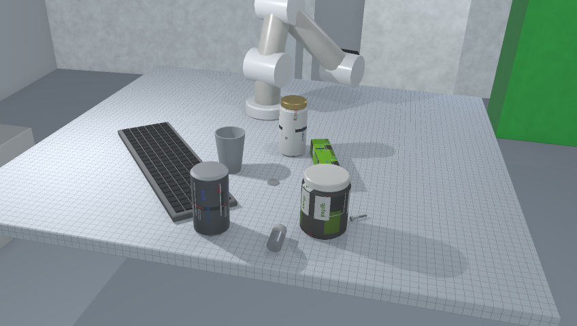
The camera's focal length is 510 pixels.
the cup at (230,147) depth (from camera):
1077 mm
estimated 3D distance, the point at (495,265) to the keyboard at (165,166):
686 mm
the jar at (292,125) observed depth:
1155 mm
